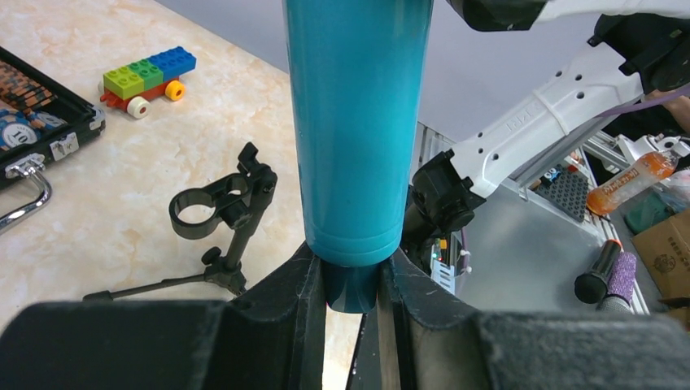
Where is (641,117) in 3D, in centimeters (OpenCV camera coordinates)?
(99.3, -26.6, 118.7)

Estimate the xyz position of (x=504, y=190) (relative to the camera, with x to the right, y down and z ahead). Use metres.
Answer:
(0.328, -0.010, 0.750)

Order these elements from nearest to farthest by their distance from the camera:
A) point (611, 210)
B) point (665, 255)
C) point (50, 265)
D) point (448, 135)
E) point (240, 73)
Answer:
point (50, 265) < point (240, 73) < point (448, 135) < point (611, 210) < point (665, 255)

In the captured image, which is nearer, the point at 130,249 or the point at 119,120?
the point at 130,249

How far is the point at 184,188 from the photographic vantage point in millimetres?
438

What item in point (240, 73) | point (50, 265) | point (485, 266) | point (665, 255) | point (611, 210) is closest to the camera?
point (50, 265)

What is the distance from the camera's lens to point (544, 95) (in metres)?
0.385

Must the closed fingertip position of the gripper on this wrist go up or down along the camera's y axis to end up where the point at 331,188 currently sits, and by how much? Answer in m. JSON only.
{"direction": "up", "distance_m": 0.021}

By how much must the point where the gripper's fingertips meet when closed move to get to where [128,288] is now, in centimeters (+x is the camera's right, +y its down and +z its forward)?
(-21.9, 7.4, 19.5)

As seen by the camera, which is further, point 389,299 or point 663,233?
point 663,233

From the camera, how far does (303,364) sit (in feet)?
0.244

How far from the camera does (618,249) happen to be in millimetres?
723

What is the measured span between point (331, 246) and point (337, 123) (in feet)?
0.125

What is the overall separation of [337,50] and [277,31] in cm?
70.8

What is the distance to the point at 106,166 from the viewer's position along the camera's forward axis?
0.410 m

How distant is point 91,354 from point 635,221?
345.6 centimetres

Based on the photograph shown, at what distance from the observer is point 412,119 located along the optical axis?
3.46 inches

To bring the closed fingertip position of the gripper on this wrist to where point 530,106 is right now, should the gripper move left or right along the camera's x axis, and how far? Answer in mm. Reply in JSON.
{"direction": "right", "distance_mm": 203}

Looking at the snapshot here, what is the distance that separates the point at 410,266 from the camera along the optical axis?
103 millimetres

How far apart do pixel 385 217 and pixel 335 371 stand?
0.340 meters

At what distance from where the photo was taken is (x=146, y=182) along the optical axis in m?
0.421

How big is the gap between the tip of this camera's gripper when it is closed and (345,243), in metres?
0.049

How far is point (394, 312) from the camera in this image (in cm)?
8.2

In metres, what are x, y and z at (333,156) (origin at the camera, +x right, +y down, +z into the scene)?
(-0.004, -0.009, 0.086)

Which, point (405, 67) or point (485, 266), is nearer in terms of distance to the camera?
point (405, 67)

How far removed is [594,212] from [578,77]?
24.48 inches
